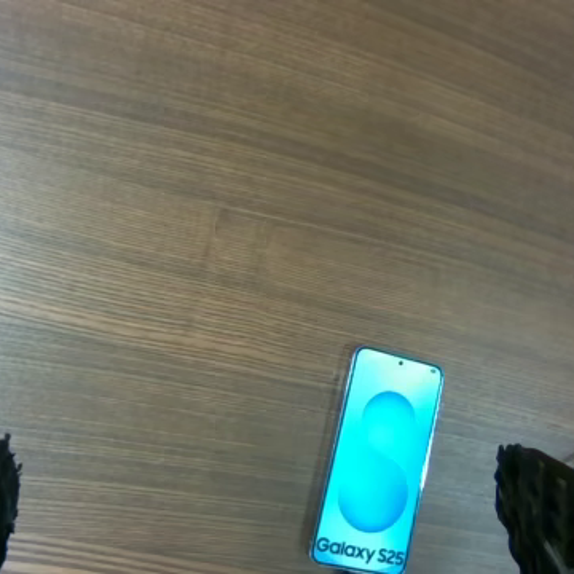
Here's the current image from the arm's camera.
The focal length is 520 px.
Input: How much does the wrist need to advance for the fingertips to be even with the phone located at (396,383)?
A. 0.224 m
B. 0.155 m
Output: A
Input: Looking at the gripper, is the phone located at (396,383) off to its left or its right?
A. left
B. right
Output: B
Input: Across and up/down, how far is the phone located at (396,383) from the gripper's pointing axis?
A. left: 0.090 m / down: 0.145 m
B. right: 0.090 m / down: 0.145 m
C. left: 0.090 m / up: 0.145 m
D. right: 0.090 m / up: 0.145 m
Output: B
